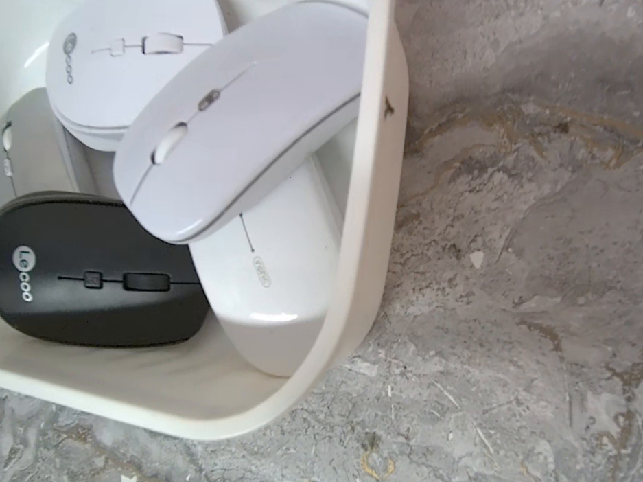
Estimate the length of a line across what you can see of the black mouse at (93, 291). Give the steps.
Real size: about 5.8 cm
Endpoints: (89, 345), (101, 198)
Size in the image = sqrt((101 - 89)^2 + (345 - 198)^2) = 147 px
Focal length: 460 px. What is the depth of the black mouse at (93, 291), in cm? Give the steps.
Depth = focal length * real size / size in the image = 460 * 5.8 / 147 = 18.1 cm
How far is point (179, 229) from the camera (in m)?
0.149
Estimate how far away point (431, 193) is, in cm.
18.4
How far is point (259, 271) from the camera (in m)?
0.171
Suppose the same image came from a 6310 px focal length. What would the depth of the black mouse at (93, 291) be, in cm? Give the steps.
Depth = focal length * real size / size in the image = 6310 * 5.8 / 147 = 249.0 cm
